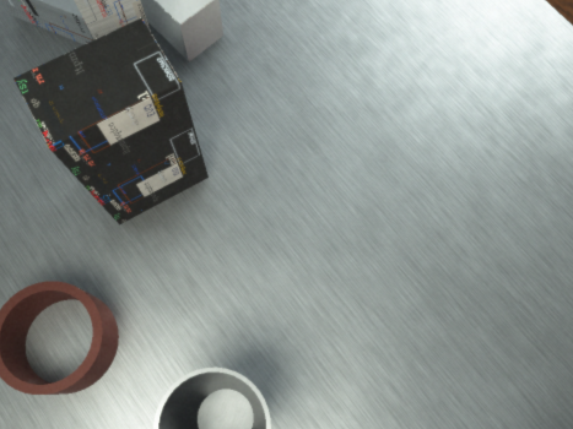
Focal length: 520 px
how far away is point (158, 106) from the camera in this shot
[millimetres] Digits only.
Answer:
362
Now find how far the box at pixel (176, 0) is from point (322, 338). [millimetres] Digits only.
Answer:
350
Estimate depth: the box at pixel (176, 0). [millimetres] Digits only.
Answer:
505
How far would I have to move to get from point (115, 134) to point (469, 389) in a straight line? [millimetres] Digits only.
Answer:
363
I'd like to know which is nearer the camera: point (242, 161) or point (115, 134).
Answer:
point (115, 134)
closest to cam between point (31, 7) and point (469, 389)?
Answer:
point (469, 389)
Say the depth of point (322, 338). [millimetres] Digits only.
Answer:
464
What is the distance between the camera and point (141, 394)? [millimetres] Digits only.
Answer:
443
